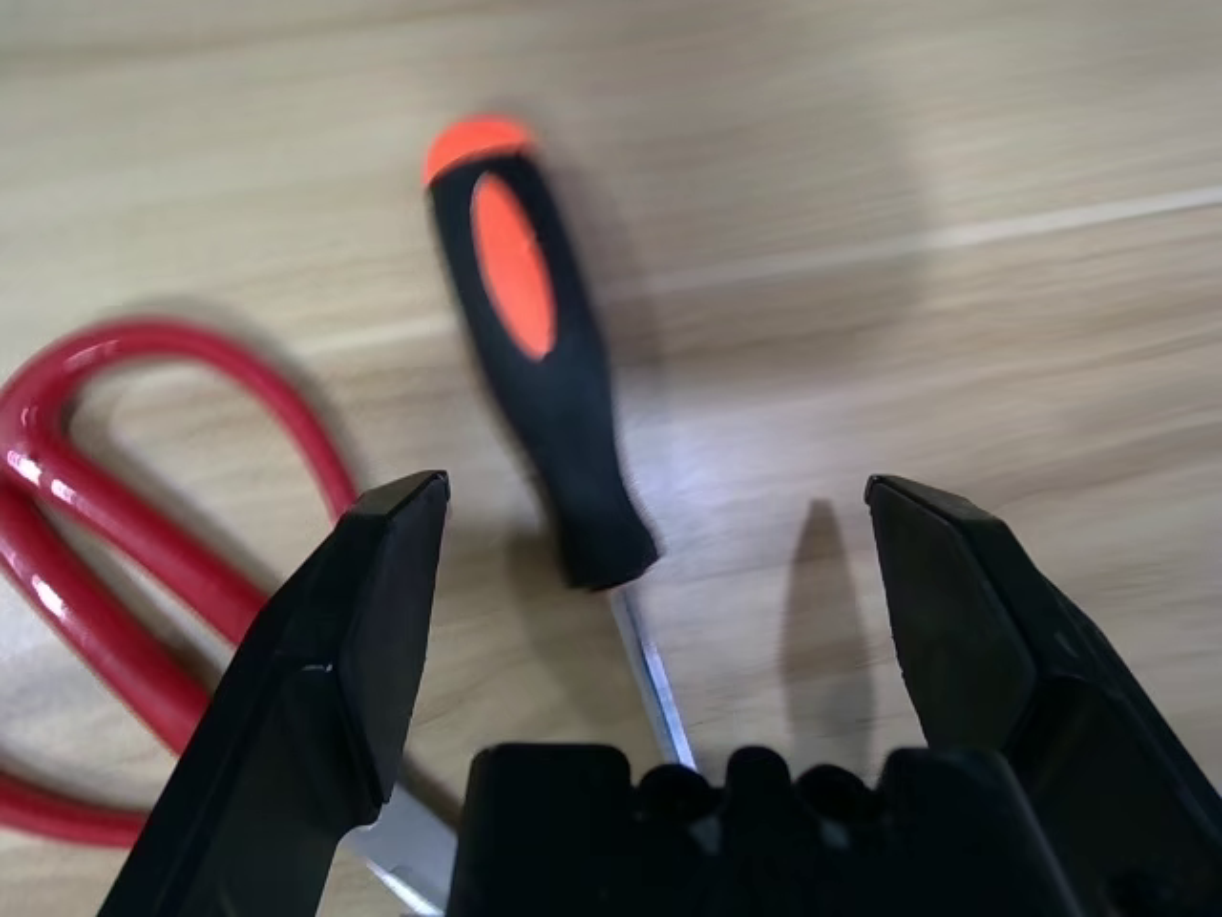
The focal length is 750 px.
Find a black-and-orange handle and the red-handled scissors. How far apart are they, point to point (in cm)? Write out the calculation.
Black-and-orange handle: at (516, 276), depth: about 12.8 cm
Red-handled scissors: at (44, 469), depth: about 13.7 cm
Offset across the image: about 9.4 cm
Depth offset = 13.7 - 12.8 = 0.9 cm
Distance = sqrt(offset across the image^2 + depth offset^2) = sqrt(9.4^2 + 0.9^2) = 9.4 cm
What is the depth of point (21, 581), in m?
0.134
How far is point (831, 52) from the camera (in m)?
0.159
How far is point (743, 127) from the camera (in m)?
0.156
